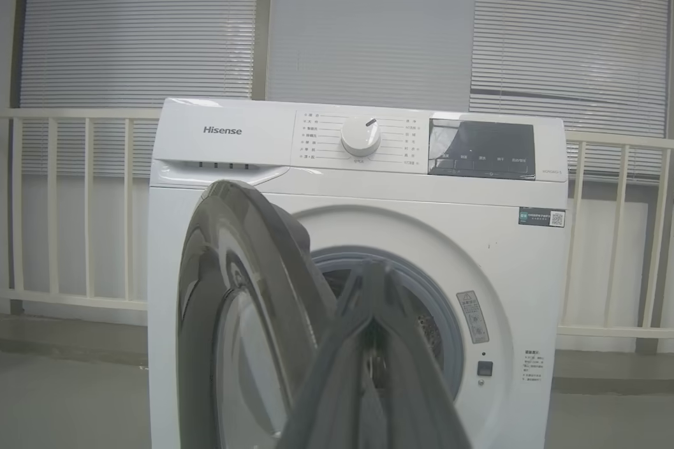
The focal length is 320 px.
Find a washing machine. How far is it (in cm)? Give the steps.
Position in the image: (421, 189)
Edge pixels: (147, 273), (563, 281)
Size in the image = sqrt((563 - 147)^2 + (281 - 273)^2) = 416 px
Real size ≈ 58.8 cm
Distance = focal length * real size / size in the image = 320 * 58.8 / 416 = 45.2 cm
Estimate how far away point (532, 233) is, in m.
0.445
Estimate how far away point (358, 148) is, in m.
0.434
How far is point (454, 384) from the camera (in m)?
0.460
